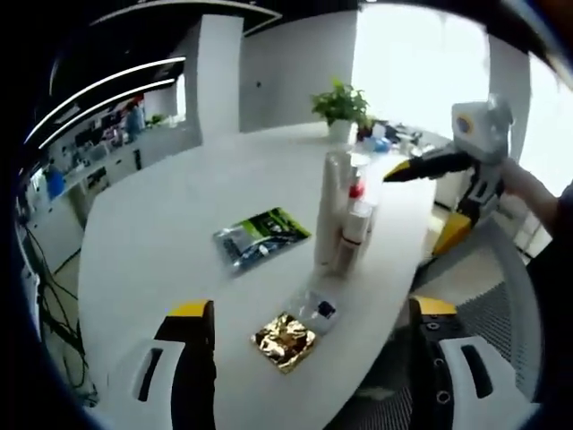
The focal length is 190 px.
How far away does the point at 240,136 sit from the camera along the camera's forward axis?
107.6 cm

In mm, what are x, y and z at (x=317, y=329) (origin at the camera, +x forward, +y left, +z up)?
(211, -16, -136)

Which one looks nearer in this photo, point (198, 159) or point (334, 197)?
point (334, 197)

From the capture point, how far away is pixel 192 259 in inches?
11.42

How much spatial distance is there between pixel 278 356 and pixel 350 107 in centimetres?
108.9

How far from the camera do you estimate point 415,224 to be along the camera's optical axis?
397 mm

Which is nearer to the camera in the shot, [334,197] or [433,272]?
[334,197]

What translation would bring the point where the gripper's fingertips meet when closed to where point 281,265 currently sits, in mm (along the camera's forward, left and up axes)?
(172, 34, -21)

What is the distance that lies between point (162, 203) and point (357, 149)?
0.874 meters

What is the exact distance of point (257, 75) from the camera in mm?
2299

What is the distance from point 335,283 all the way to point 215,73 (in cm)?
278.9

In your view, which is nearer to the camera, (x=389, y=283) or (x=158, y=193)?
(x=389, y=283)

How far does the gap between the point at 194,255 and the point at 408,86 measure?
244.6cm

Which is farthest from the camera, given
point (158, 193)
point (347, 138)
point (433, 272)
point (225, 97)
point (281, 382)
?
point (225, 97)

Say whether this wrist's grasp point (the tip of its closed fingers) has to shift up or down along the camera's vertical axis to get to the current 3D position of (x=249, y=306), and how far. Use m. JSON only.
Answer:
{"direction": "down", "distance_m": 0.067}

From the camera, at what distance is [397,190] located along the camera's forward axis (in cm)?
53.5

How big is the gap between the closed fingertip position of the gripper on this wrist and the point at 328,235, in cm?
11.4

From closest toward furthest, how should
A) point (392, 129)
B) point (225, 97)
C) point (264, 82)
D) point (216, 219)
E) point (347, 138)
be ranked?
point (216, 219)
point (347, 138)
point (392, 129)
point (225, 97)
point (264, 82)

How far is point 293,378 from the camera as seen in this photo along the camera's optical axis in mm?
158

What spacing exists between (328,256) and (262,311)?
0.115 metres

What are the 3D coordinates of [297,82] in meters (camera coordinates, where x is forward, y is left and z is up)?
(2.212, 0.098, 1.984)

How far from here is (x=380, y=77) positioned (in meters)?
1.650

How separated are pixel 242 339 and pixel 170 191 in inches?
20.53

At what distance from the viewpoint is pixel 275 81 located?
229.7 centimetres

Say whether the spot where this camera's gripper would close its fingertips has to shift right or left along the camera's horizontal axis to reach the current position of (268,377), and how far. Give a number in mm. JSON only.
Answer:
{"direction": "left", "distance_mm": 38}

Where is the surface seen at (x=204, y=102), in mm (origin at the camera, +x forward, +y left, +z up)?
(1900, 1323, 1565)

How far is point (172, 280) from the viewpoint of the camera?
24.8cm
